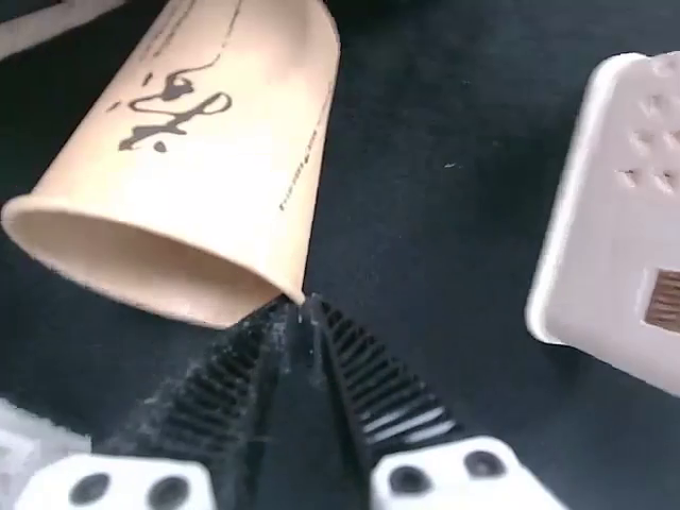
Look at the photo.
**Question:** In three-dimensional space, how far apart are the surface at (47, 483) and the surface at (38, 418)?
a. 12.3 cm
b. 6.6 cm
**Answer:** a

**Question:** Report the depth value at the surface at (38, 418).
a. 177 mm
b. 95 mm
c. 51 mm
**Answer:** a

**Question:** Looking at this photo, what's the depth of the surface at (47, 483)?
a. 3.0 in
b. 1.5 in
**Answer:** a

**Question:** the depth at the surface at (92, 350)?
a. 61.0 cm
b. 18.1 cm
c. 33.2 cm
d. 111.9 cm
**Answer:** b

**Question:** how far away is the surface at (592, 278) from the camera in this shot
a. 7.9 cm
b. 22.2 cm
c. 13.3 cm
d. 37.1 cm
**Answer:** b

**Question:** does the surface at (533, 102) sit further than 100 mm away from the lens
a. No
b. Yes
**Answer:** b

